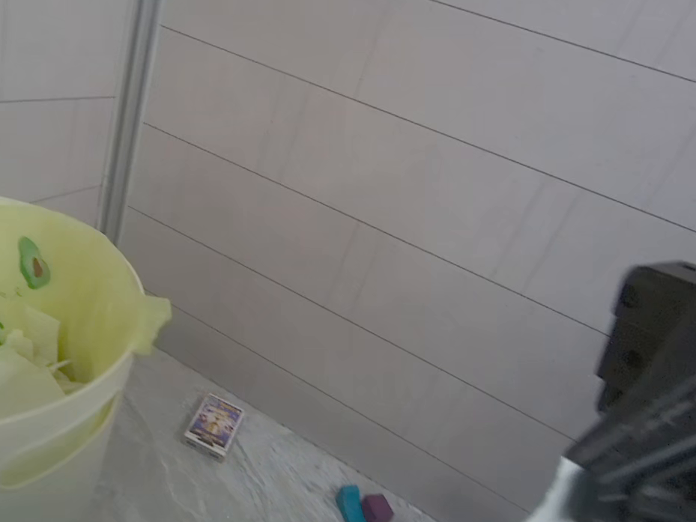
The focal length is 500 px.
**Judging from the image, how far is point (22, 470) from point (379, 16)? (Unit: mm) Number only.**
562

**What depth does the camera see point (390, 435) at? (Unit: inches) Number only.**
30.0

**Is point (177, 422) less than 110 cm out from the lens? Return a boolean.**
true

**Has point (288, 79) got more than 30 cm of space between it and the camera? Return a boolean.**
true

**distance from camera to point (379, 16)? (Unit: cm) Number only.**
60.7

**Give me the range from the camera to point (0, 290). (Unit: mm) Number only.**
402

